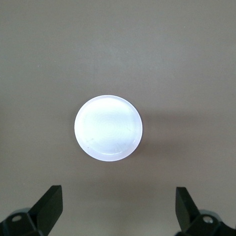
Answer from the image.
> how much left or right till im lined up with the pale pink plate at pixel 108,128
Report lengths in inches. A rough figure will do.
2 inches to the left
> how far do the fingers have to go forward to get to the pale pink plate at pixel 108,128
Report lengths in inches. A rough figure will do.
Approximately 15 inches
